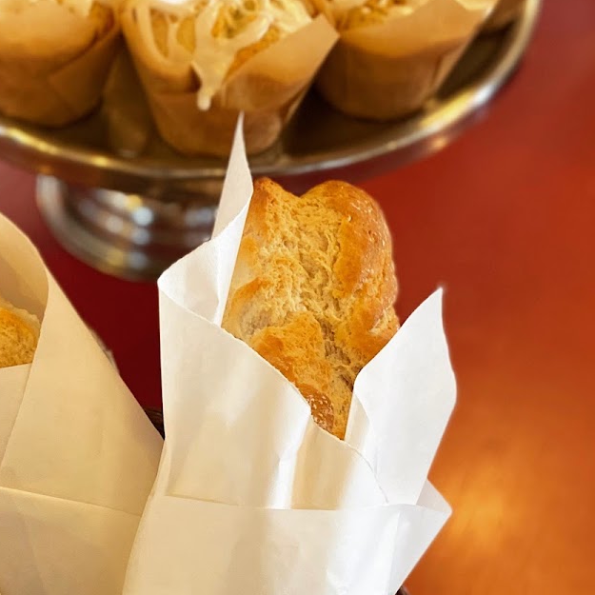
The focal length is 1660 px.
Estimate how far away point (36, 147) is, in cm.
72.7
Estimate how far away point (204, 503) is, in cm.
48.5
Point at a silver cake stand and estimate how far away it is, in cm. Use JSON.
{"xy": [161, 179], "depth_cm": 70.6}
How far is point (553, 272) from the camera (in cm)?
83.5
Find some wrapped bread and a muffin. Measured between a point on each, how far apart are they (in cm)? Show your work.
Wrapped bread: pixel (315, 290), depth ≈ 54.0 cm
Muffin: pixel (222, 56), depth ≈ 69.6 cm
Offset in the image plane ≈ 9.9 cm
Depth offset = 69.6 - 54.0 = 15.6 cm
Distance = sqrt(offset in the image plane^2 + depth offset^2) = sqrt(9.9^2 + 15.6^2) = 18.5 cm
